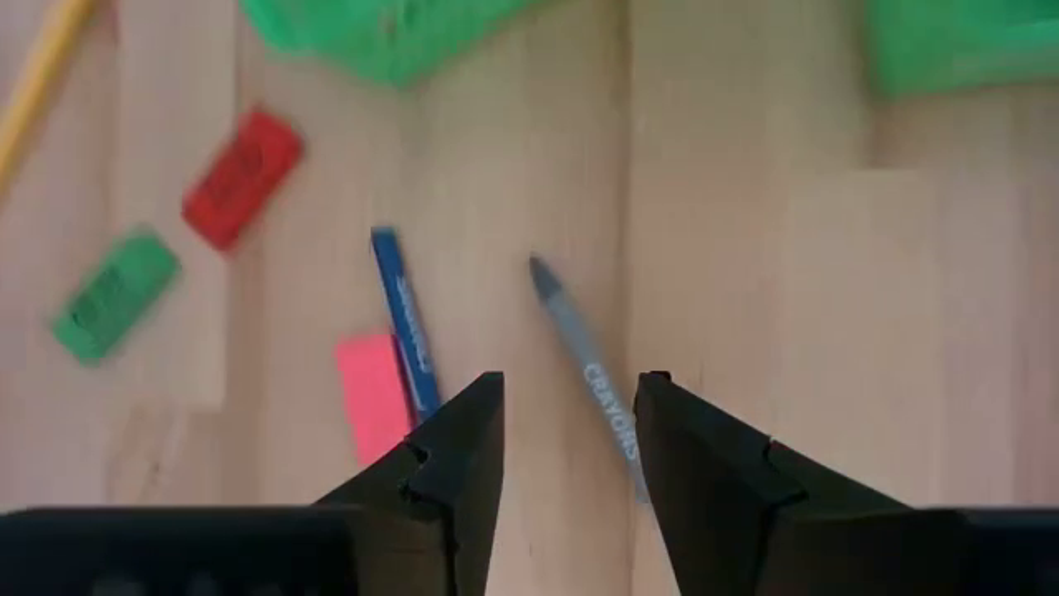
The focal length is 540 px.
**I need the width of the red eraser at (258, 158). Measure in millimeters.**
21 millimeters

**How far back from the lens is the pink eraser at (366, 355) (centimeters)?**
17.8 centimeters

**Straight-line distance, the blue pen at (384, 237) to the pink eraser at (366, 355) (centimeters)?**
3.9 centimeters

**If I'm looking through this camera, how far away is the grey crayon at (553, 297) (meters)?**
0.172 meters

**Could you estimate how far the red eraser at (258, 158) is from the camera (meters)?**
0.181 meters

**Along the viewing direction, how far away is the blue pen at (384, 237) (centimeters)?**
17.6 centimeters

